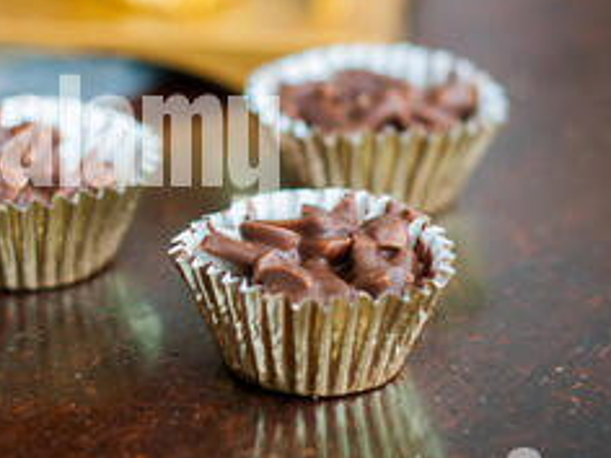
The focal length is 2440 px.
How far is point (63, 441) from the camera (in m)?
0.359
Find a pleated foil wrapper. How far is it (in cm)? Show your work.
Position in the image: (309, 324)
Edge pixels: (187, 283), (423, 324)
Size in the image = √((423 - 187)² + (324 - 283)²) = 240 px
Actual size ≈ 3.6 cm
Depth = focal length × actual size / size in the image = 2440 × 3.6 / 240 = 36.6 cm
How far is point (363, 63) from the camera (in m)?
0.459
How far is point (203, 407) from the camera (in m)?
0.368
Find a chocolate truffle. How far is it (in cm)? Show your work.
Position in the image: (324, 252)
Edge pixels: (200, 247), (425, 257)
Size in the image = √((425 - 200)² + (257 - 247)²) = 225 px
Actual size ≈ 3.4 cm
Depth = focal length × actual size / size in the image = 2440 × 3.4 / 225 = 36.9 cm
